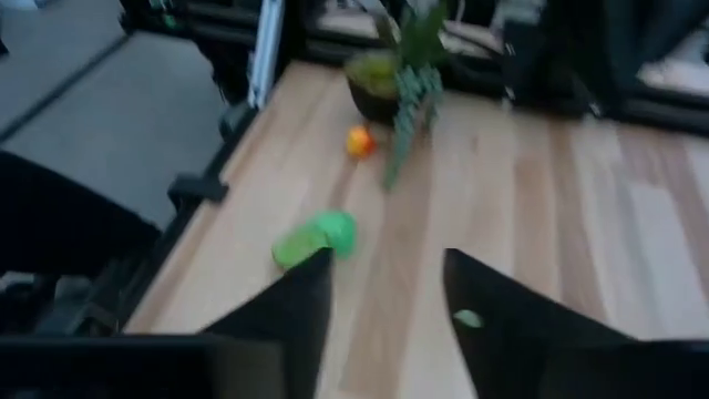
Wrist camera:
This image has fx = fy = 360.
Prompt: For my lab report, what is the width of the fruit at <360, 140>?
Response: 32 millimeters

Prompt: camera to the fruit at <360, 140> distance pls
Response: 407 millimeters

